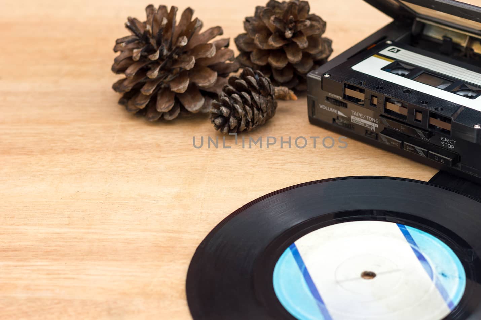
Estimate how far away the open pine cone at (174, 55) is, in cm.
82.7
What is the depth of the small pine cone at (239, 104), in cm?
80.6
